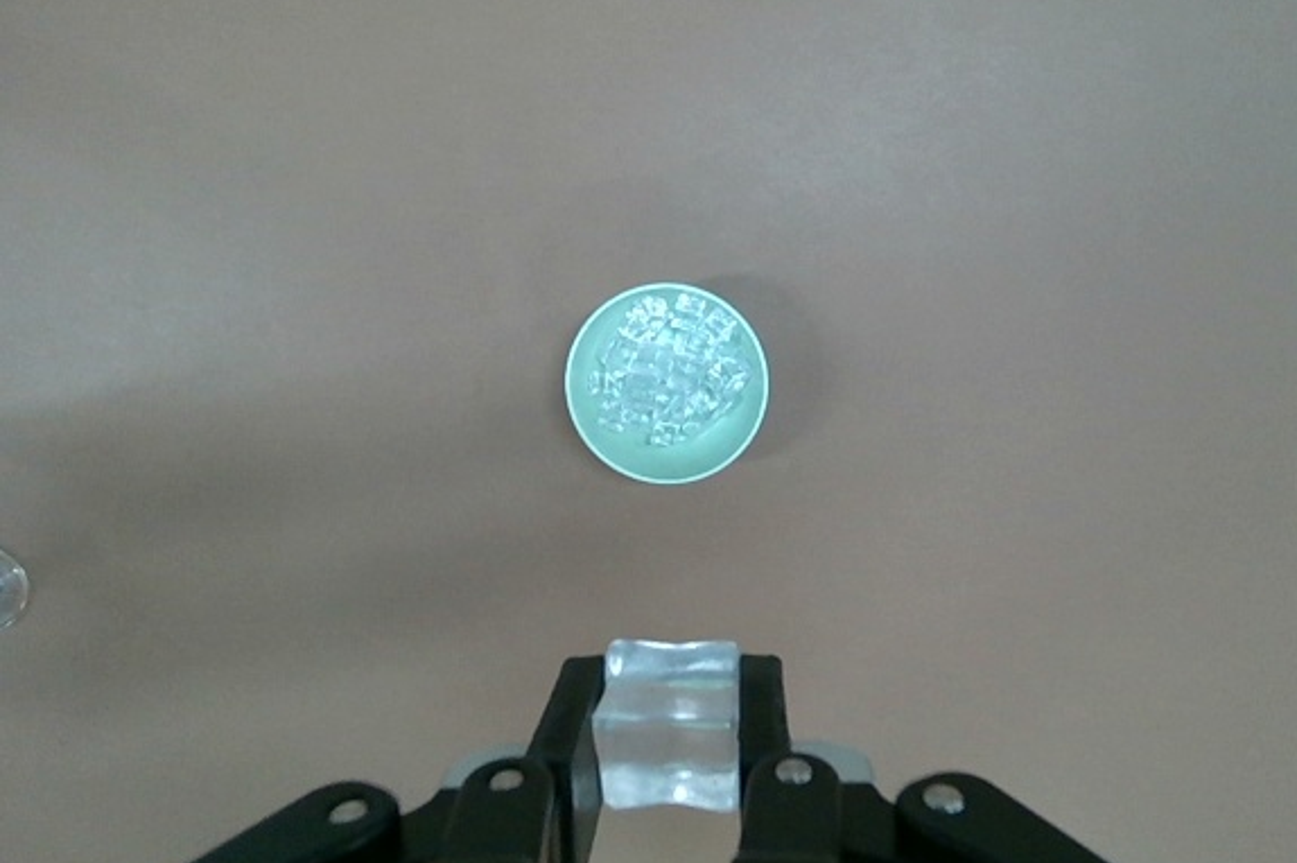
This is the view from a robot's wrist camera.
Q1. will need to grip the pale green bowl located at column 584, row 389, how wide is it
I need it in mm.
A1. 139 millimetres.

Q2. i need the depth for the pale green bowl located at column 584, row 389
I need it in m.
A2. 0.608 metres.

